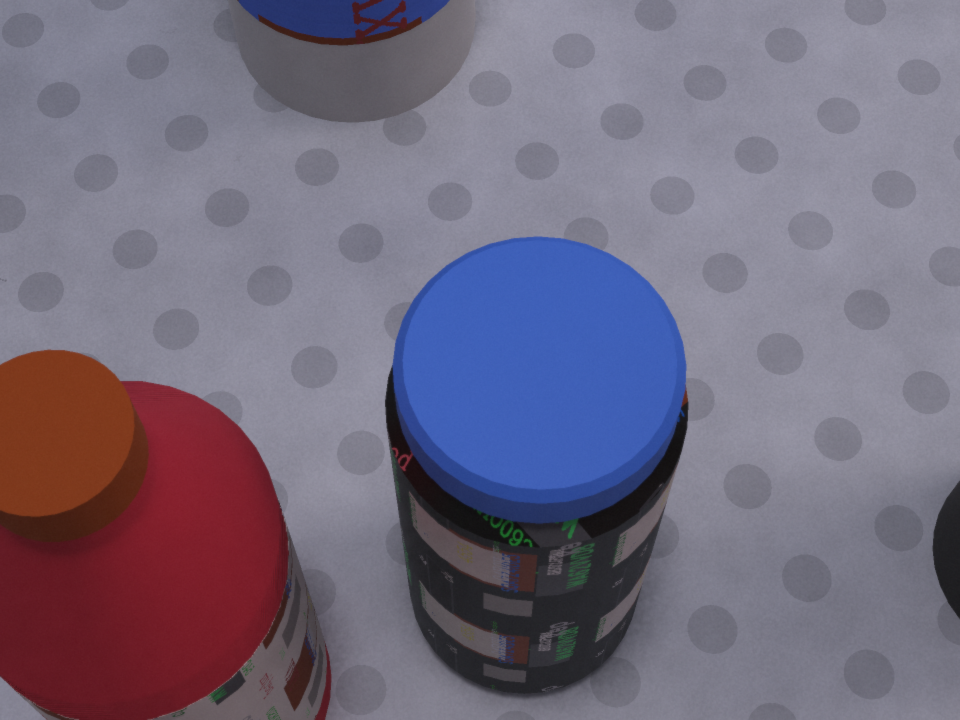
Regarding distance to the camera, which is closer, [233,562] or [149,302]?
[233,562]

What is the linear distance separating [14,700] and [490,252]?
199 millimetres

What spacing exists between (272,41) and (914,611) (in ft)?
0.793

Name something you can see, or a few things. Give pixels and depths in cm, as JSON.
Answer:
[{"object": "jar", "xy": [533, 456], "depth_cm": 30.2}]

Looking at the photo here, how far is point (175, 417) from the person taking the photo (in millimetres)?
311

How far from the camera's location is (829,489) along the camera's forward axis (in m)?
0.453

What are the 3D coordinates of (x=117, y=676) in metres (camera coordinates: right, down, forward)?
(-0.067, 0.059, 0.303)

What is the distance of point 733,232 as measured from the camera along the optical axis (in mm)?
488

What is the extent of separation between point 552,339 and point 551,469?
26 millimetres

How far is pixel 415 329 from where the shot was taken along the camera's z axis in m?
0.313

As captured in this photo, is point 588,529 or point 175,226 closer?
point 588,529

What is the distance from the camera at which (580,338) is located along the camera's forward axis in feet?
1.024

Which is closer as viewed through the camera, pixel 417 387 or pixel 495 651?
pixel 417 387

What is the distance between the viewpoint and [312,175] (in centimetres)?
49.6

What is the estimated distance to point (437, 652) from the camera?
42.5 centimetres

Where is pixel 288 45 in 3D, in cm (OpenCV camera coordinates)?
(-5.5, -9.1, 47.4)

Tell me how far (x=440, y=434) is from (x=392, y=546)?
0.487 feet

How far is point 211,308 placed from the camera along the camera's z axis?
18.80 inches
